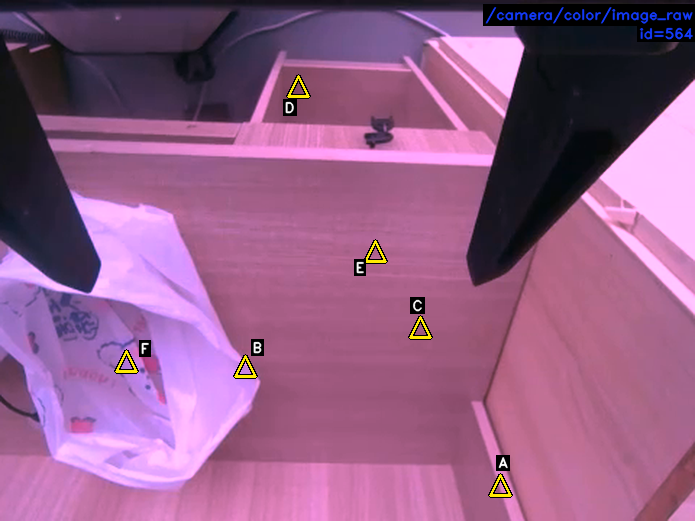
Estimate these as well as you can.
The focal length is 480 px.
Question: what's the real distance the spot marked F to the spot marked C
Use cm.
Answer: 35.1

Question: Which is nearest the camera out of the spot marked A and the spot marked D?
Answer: spot marked A

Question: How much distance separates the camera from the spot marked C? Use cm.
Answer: 56.8

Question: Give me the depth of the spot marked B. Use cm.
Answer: 50.1

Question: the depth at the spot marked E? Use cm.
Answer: 50.5

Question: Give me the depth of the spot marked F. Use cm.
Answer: 57.4

